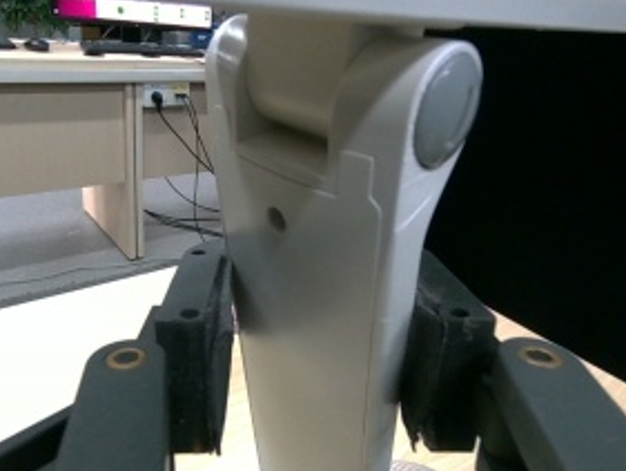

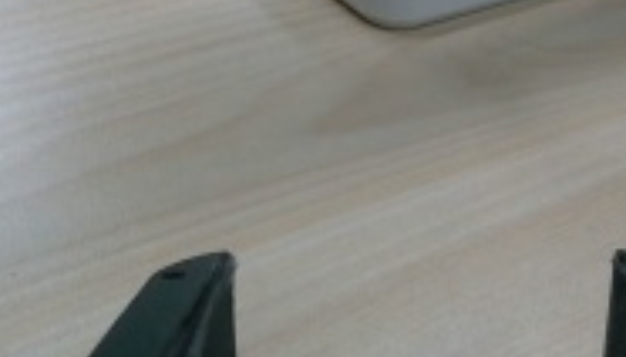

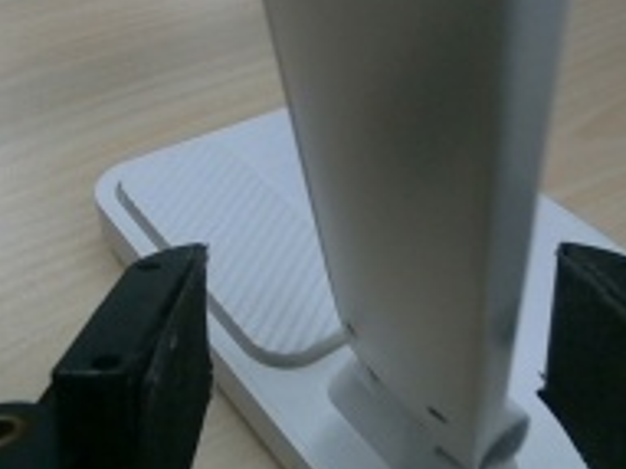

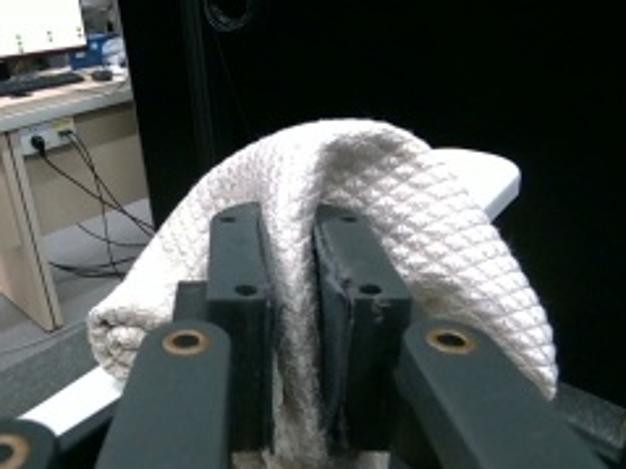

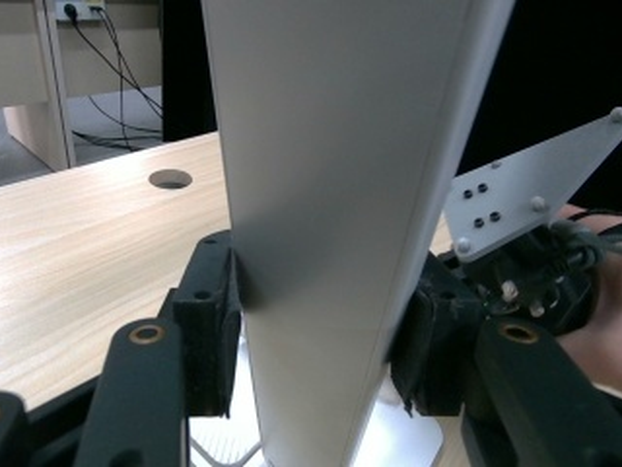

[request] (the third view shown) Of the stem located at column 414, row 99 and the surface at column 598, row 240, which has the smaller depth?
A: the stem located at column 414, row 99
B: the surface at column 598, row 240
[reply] A: the stem located at column 414, row 99
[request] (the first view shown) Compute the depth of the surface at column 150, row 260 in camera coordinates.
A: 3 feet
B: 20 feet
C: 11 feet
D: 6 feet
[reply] D: 6 feet
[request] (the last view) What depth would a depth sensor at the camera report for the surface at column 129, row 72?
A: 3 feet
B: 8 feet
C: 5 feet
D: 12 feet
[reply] C: 5 feet
